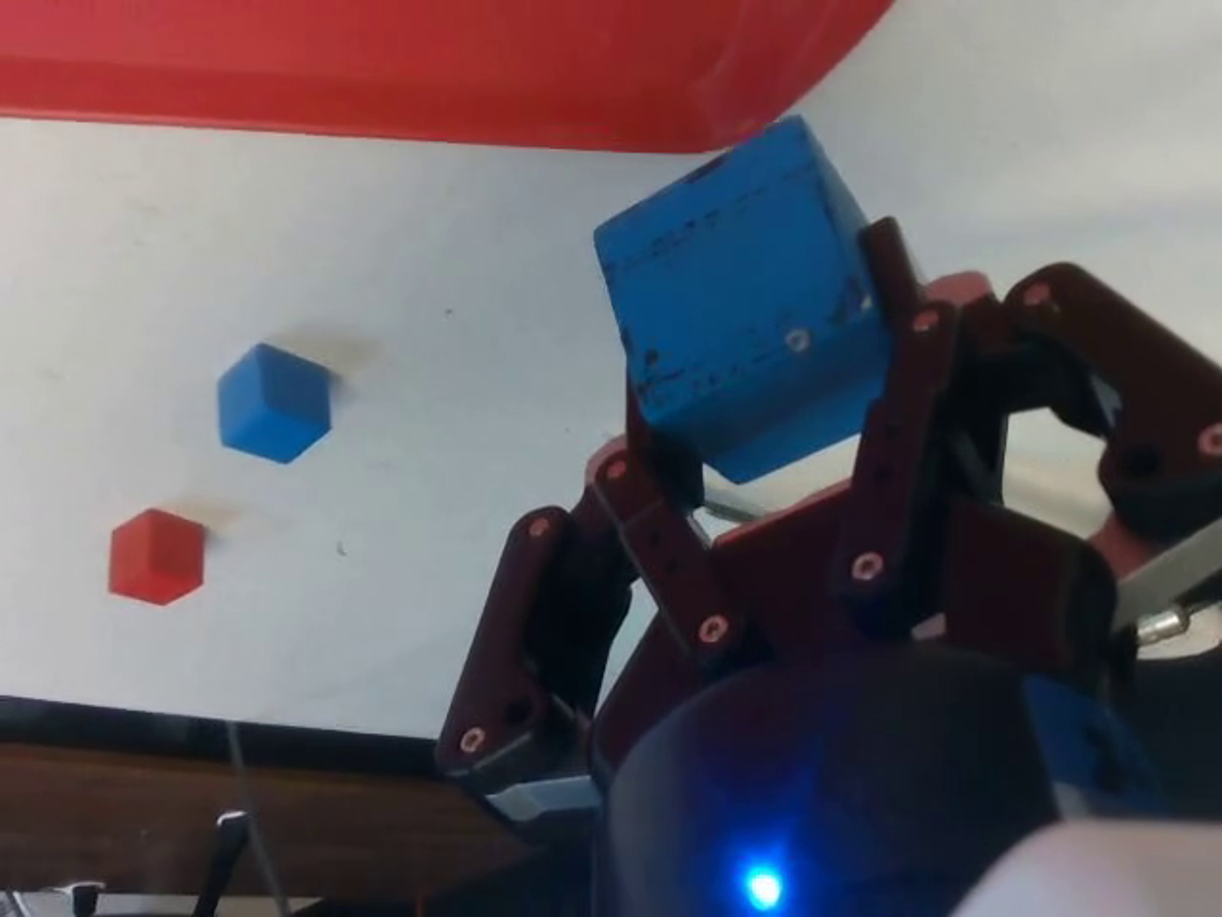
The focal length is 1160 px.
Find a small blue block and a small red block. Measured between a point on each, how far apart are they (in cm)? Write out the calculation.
Small blue block: pixel (273, 402), depth ≈ 41.1 cm
Small red block: pixel (159, 554), depth ≈ 50.0 cm
Offset across the image ≈ 9.6 cm
Depth offset = 50.0 - 41.1 = 8.9 cm
Total distance = √(offset across the image² + depth offset²) = √(9.6² + 8.9²) = 13.1 cm
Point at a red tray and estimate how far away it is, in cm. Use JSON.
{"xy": [422, 65], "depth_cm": 32.4}
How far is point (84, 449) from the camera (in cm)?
46.3
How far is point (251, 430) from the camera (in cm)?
41.6
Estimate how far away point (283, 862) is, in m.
1.183
